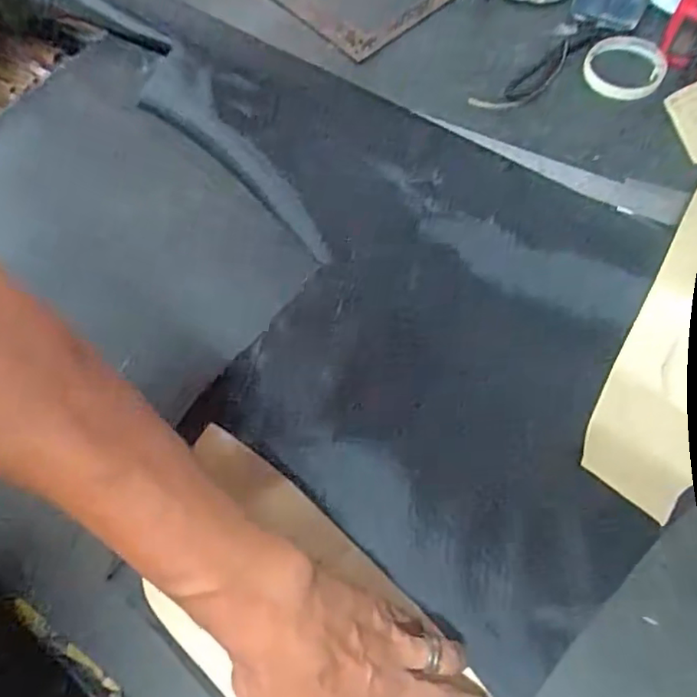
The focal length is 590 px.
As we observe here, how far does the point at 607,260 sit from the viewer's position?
521 millimetres

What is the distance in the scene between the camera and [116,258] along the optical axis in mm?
555

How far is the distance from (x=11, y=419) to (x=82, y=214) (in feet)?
1.26

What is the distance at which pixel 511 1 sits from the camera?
0.70 metres

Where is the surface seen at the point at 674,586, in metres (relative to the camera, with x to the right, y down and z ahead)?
(0.231, 0.168, 0.418)

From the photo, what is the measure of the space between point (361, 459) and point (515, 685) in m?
0.19

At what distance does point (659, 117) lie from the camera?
625mm

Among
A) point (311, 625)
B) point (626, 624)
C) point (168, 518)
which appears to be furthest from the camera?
point (626, 624)

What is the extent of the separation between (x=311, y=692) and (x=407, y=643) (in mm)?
77

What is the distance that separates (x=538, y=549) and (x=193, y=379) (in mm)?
301

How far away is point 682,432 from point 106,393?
1.395 feet

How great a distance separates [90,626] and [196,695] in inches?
3.73

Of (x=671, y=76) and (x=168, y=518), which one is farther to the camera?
(x=671, y=76)

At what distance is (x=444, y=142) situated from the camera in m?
0.56

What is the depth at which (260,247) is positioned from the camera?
1.832 ft

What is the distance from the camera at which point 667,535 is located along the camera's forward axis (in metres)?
0.43

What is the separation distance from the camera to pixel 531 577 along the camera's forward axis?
0.43 meters

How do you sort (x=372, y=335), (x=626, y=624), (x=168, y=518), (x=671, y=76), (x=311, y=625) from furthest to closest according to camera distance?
(x=671, y=76)
(x=372, y=335)
(x=626, y=624)
(x=311, y=625)
(x=168, y=518)

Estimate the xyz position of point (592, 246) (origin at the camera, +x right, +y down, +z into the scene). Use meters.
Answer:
(0.220, -0.092, 0.532)

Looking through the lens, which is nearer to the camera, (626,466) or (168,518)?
(168,518)

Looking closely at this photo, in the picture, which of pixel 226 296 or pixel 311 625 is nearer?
pixel 311 625

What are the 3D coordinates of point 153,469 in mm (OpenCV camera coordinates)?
(-84, 52, 255)

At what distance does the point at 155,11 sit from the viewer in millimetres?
689
